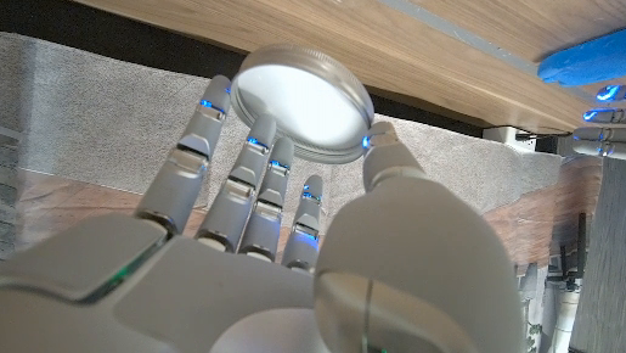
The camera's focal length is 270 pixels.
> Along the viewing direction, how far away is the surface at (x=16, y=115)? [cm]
34.2
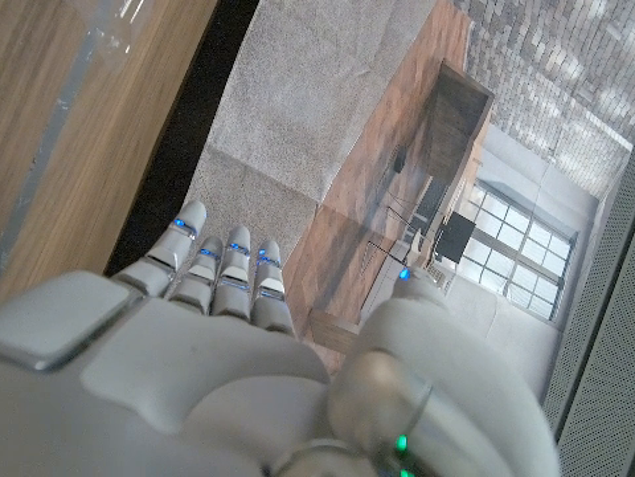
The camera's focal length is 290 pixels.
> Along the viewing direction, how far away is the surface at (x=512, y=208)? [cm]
60.4
